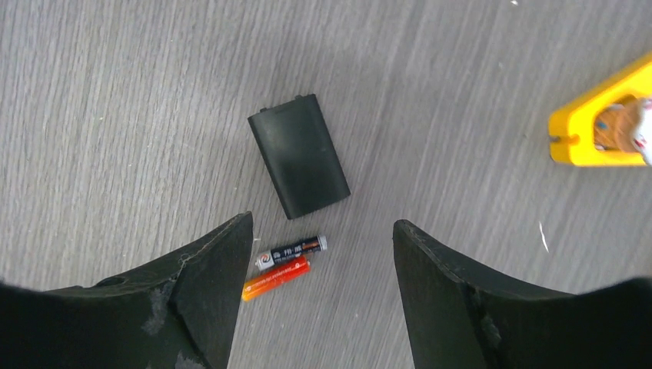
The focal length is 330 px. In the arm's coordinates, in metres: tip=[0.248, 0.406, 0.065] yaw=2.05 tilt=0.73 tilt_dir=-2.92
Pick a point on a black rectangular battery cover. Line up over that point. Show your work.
Black rectangular battery cover: at (288, 126)
Where the gripper would land: (306, 202)
Offset right in the picture ≈ -0.010 m
Offset up in the picture ≈ 0.042 m
Picture right, in the arm's axes = (cos(yaw), sin(yaw)) = (cos(2.05), sin(2.05)) = (-0.461, 0.887)
Picture up, in the arm's axes = (-sin(yaw), cos(yaw)) = (-0.887, -0.461)
Move = offset right · picture right + offset up · picture up = -0.010 · (-0.461, 0.887) + 0.042 · (-0.887, -0.461) = (-0.033, -0.028) m
New position = tip + move = (0.248, 0.406) + (-0.033, -0.028) = (0.215, 0.378) m
Distance to move = √((-0.033)² + (-0.028)²) = 0.043 m
Lined up to begin with (within 0.02 m)? 0.043 ≥ 0.02, so no
